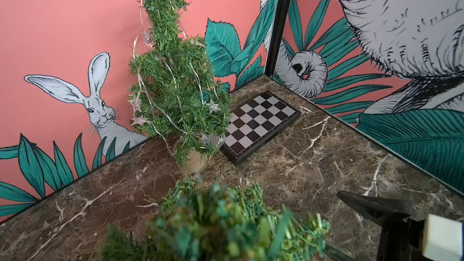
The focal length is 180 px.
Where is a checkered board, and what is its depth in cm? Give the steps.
Position in the image: (265, 114)
Edge pixels: (240, 105), (268, 140)
Size in the image = sqrt((268 - 240)^2 + (140 - 105)^2) = 45 px
Actual size: about 15.1 cm
Depth = focal length * actual size / size in the image = 180 * 15.1 / 45 = 60.4 cm
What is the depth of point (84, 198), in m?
0.50
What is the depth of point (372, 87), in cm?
53.7
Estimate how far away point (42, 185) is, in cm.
51.3
